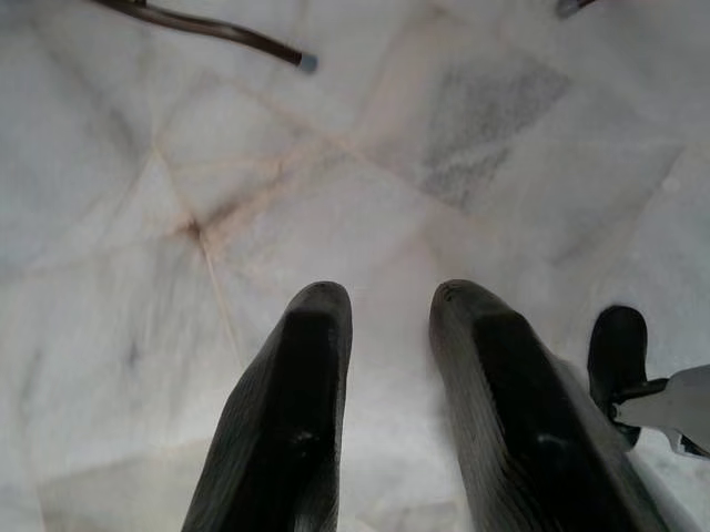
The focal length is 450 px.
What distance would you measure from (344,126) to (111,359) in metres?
0.504

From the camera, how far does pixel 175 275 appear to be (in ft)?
2.252

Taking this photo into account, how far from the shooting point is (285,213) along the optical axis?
676mm

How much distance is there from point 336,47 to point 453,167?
0.255m

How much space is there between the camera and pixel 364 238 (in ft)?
2.179

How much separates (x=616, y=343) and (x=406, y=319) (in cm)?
28.5

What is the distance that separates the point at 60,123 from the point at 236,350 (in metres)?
0.494

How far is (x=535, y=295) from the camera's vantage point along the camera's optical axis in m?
0.639

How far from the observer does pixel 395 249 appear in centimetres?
65.9

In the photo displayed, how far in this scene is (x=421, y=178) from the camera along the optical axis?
66.0 cm

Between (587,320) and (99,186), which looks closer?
(587,320)

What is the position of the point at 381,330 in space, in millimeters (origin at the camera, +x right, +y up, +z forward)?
(32, -96, 657)

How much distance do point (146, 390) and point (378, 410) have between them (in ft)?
1.161

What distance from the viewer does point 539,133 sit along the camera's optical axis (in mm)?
647

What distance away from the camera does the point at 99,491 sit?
2.251ft

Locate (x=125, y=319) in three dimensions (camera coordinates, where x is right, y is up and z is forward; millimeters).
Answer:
(-359, -85, 691)

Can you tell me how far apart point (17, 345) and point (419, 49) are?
77.4cm

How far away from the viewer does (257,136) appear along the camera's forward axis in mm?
684

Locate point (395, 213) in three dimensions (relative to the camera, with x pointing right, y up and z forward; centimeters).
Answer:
(5.4, 7.5, 66.1)
